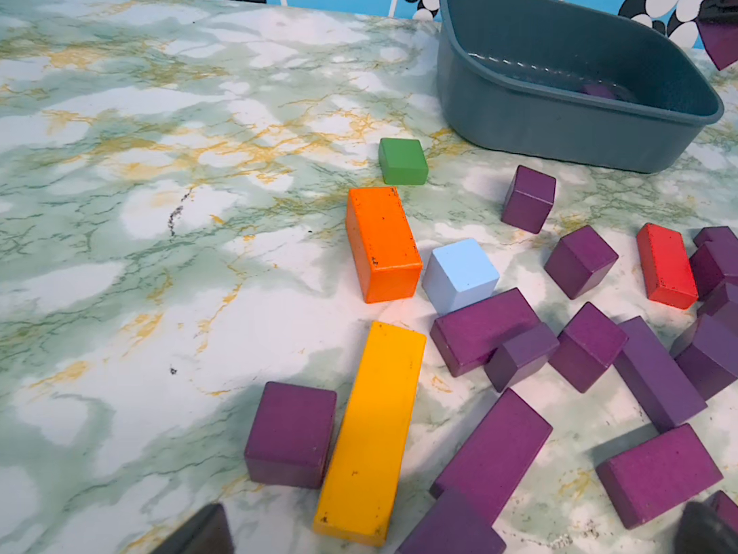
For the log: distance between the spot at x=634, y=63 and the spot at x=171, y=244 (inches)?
Around 17.9in, point to point.
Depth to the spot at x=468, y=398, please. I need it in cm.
23.5cm or so.
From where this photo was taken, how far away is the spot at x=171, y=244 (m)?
Somewhere near 0.270m.
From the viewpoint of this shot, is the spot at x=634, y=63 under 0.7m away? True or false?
true
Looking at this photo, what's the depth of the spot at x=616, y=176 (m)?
The depth is 0.371m.
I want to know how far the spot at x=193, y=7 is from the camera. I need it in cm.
Close to 41.9cm.
